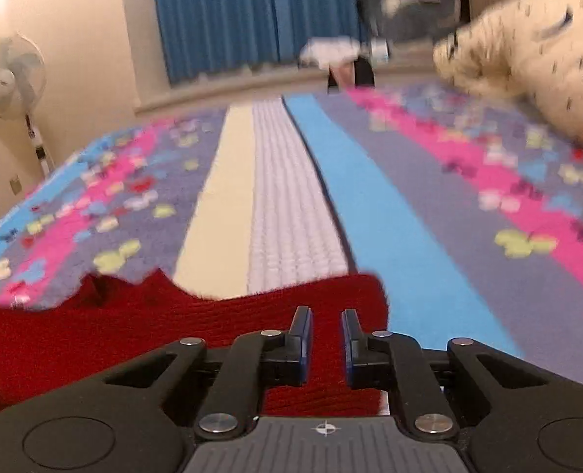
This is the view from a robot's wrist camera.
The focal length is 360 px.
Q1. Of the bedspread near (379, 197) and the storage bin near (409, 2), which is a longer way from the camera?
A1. The storage bin.

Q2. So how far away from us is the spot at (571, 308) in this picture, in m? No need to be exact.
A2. 0.26m.

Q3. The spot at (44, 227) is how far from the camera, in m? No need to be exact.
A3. 0.61m.

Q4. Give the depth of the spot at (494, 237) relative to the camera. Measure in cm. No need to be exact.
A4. 39cm.

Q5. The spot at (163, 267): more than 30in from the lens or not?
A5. No.

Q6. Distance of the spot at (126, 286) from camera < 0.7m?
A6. Yes.

